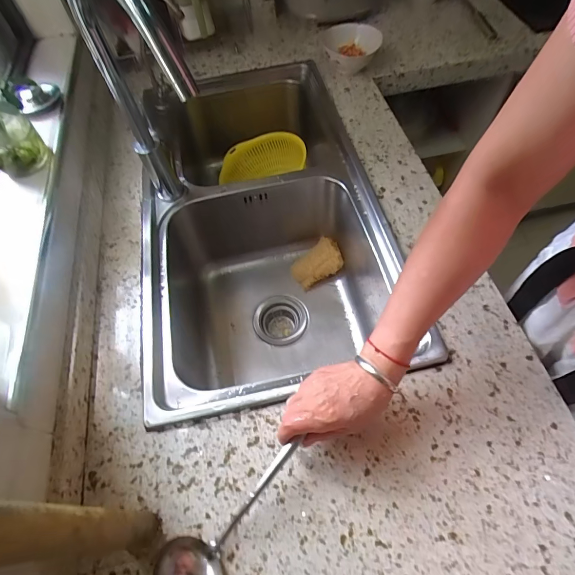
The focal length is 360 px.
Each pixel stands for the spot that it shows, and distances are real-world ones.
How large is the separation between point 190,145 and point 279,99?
0.245 meters

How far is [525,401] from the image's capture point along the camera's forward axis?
0.444m

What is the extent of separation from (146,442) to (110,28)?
2.637 ft

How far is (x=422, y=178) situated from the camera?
0.646m

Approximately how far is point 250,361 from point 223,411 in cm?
25.3

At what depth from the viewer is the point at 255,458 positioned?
1.411 ft

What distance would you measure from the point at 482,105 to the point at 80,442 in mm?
1252

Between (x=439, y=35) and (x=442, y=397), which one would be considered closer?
(x=442, y=397)

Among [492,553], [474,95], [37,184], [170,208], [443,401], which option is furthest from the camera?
[474,95]

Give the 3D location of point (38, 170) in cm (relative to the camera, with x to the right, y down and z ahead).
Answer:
(-37.5, -17.5, 54.6)

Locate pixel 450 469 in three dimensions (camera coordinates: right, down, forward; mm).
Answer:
(185, 207, 413)

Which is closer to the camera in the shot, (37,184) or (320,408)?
(320,408)

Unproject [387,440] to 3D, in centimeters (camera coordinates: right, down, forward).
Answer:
(11.9, 18.2, 43.3)

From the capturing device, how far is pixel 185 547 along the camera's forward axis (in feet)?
1.215

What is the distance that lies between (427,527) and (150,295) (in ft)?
1.533

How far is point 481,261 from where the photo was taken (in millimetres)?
350

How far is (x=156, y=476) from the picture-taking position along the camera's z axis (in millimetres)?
426

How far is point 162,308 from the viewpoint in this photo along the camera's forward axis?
21.81 inches

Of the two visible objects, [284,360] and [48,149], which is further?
[284,360]

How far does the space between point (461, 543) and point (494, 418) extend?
0.141 meters

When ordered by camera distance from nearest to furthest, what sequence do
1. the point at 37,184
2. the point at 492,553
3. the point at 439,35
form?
the point at 492,553, the point at 37,184, the point at 439,35

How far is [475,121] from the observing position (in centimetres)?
109.6

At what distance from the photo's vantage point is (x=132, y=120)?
539mm
